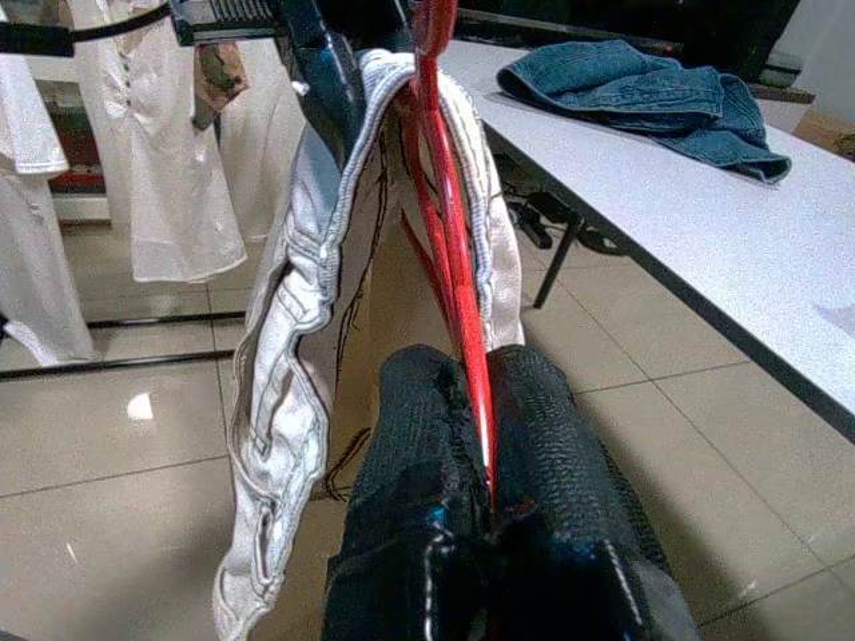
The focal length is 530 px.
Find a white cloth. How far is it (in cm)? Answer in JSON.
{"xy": [167, 192], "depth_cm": 100.0}
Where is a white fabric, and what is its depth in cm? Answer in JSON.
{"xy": [262, 123], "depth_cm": 98.5}
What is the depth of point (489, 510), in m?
0.06
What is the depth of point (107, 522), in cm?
91.3
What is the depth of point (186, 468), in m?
1.02
